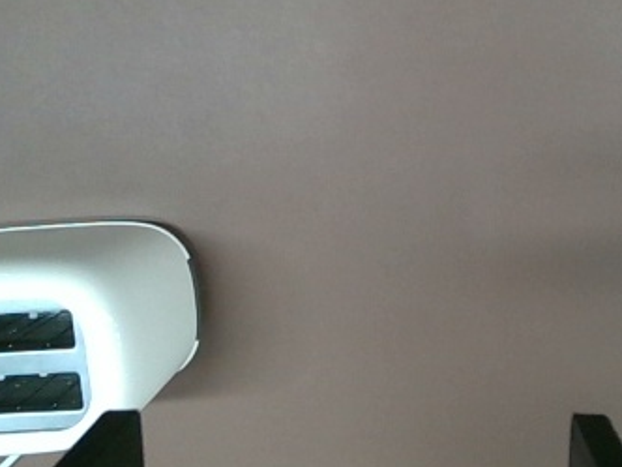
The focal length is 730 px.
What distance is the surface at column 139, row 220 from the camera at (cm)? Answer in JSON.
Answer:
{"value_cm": 63.5}
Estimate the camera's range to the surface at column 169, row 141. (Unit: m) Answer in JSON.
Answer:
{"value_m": 0.619}
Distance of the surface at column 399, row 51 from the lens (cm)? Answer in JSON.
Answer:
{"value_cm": 57.9}
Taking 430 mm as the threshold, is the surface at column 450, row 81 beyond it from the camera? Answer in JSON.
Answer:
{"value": true}
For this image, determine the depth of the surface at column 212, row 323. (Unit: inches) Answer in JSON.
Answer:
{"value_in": 25.3}
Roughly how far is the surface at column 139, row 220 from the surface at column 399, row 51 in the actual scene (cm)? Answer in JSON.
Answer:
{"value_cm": 26.0}
